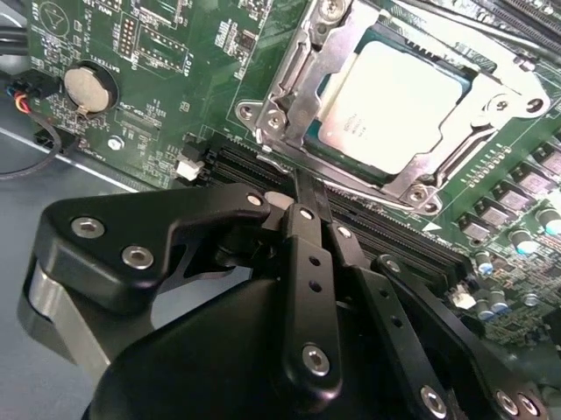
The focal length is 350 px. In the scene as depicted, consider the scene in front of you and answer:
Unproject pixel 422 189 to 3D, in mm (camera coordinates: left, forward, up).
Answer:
(-63, 151, 8)

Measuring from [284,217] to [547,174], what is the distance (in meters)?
0.112

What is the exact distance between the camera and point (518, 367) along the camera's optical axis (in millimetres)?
212

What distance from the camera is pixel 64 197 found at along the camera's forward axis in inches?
6.34

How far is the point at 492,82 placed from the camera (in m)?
0.120

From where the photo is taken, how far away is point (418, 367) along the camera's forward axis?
2.85 inches

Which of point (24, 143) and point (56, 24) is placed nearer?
point (56, 24)

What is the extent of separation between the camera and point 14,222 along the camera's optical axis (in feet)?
0.469

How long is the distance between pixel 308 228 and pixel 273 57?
0.070m

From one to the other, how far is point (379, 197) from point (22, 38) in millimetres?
181

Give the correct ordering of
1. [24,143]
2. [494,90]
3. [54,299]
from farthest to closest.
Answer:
[24,143]
[494,90]
[54,299]

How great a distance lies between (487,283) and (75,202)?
0.198m

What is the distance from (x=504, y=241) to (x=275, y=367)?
0.154 meters

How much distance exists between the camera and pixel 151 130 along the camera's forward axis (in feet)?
0.541

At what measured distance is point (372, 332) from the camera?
8.2cm

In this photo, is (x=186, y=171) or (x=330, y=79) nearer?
(x=330, y=79)

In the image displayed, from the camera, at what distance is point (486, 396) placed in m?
0.078

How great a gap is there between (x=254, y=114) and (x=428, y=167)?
7.7cm

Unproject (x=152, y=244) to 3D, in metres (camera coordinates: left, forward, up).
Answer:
(0.027, 0.074, -0.008)

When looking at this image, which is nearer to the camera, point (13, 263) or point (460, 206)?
point (13, 263)

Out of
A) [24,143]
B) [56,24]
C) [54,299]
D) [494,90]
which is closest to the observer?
[54,299]

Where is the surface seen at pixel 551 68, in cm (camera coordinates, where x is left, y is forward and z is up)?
(-9.5, 11.9, 4.9)

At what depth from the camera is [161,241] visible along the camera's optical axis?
77 mm
